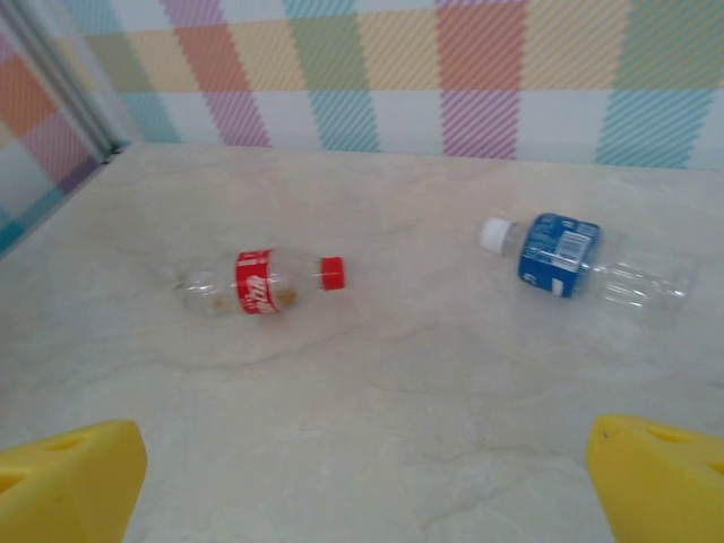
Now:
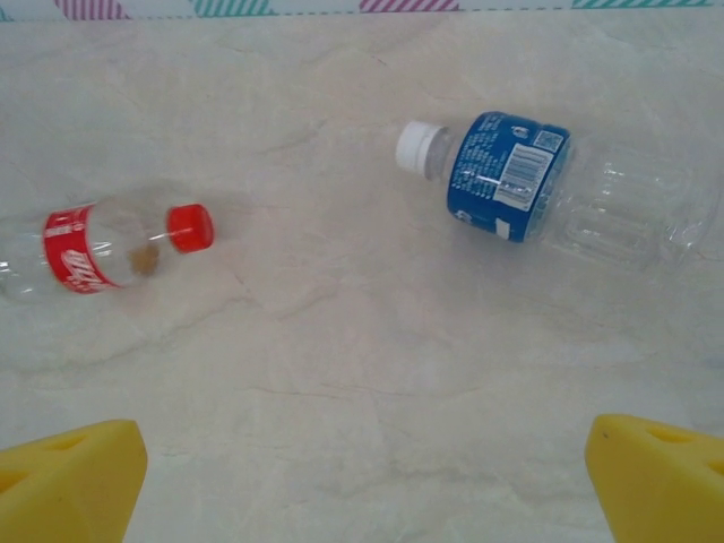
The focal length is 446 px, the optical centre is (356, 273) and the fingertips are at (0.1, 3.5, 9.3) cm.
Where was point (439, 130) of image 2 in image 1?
[511, 224]
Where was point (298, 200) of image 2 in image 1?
[403, 267]
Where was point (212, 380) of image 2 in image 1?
[338, 380]
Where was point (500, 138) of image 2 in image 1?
[555, 227]
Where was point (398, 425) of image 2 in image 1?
[484, 415]
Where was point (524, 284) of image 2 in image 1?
[573, 327]
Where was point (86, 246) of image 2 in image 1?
[266, 273]
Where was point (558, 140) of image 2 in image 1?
[593, 230]
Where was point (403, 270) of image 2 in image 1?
[484, 314]
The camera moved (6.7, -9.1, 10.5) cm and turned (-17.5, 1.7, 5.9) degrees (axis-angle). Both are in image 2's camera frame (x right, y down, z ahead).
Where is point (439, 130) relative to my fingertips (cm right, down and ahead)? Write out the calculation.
Same point in image 1: (511, 224)
Lens distortion: small
With the camera's turn undone = (511, 224) rotated by (17.5, -1.7, -5.9) degrees = (496, 61)
Disparity in y = 61 - 130 = -69 px
Pixels from centre = 61 - 273 = -212 px
Depth = (focal length * move down - pixels from centre * move ahead) / disparity = (446 * (-9.1) - (-212) * 10.5) / (-69) = (-4058.6 - (-2226)) / (-69) = -1832.6 / (-69) = 26.6 cm
Right of the camera = (x - centre x) * depth / focal length = (439 - 356) * 26.6 / 446 = 5.0 cm
Down from the camera = (y - centre y) * depth / focal length = (130 - 273) * 26.6 / 446 = -8.5 cm
Offset = (right, down, depth) - fingertips = (5.0, -8.5, 26.6) - (0.1, 3.5, 9.3) = (4.9, -12.0, 17.3) cm
Would closing now pinch that exact spot? no
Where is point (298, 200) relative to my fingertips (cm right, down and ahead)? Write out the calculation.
Same point in image 1: (403, 267)
Lens distortion: small
With the camera's turn undone = (403, 267) rotated by (17.5, -1.7, -5.9) degrees = (384, 122)
Disparity in x = 384 - 298 = 86 px
Pixels from centre = 384 - 356 = 28 px
Depth = (focal length * move right - pixels from centre * move ahead) / disparity = (446 * 6.7 - 28 * 10.5) / 86 = (2988.2 - 294) / 86 = 2694.2 / 86 = 31.3 cm
Right of the camera = (x - centre x) * depth / focal length = (298 - 356) * 31.3 / 446 = -4.1 cm
Down from the camera = (y - centre y) * depth / focal length = (200 - 273) * 31.3 / 446 = -5.1 cm
Offset = (right, down, depth) - fingertips = (-4.1, -5.1, 31.3) - (0.1, 3.5, 9.3) = (-4.2, -8.6, 22.0) cm
Would closing now pinch that exact spot? no
